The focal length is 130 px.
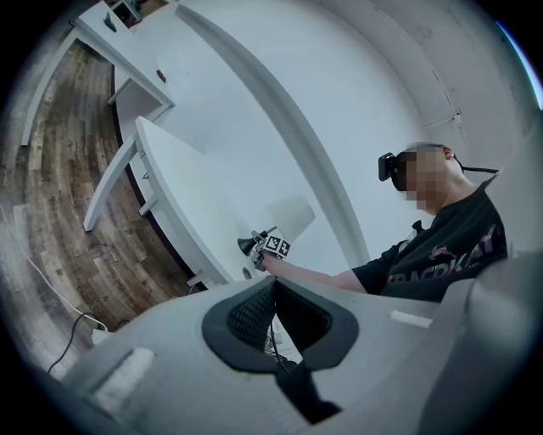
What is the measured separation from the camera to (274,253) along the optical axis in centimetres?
48.3

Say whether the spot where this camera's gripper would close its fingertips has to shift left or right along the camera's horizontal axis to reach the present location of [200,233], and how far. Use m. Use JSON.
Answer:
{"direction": "left", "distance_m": 0.229}

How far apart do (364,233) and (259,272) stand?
0.832m

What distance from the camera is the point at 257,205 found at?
915 mm

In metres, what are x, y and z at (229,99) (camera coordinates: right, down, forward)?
(-0.337, -0.882, 0.769)

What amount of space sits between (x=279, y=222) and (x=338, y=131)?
772 millimetres

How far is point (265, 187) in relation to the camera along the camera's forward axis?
2.953ft

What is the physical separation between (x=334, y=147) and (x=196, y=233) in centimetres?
90.8

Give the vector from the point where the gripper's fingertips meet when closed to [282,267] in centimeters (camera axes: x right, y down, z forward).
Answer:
(2.9, 14.9, 36.1)

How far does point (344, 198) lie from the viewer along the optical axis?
0.858 meters

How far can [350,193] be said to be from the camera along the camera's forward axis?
811mm

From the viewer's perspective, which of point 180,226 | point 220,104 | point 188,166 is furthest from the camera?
point 220,104

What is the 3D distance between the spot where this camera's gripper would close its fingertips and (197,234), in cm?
32.8

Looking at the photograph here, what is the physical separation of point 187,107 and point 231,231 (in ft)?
3.484

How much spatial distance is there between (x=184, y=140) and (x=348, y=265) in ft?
5.746

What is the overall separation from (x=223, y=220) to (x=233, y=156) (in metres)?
0.516

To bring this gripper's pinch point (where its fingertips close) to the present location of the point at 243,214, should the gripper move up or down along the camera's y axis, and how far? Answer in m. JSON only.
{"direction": "up", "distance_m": 0.052}

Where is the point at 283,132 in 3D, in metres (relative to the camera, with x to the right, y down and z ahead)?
(0.077, -0.605, 0.853)

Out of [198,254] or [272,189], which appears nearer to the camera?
[198,254]

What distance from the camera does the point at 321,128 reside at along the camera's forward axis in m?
0.728

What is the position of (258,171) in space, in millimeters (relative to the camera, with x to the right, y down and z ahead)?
(-105, -305, 879)

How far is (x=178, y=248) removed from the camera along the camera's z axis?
904mm

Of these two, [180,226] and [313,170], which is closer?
[180,226]

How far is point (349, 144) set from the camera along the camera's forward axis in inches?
30.00

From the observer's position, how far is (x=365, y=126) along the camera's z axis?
752 mm

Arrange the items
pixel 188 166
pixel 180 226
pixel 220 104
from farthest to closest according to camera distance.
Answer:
pixel 220 104, pixel 188 166, pixel 180 226

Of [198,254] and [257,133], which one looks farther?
[257,133]
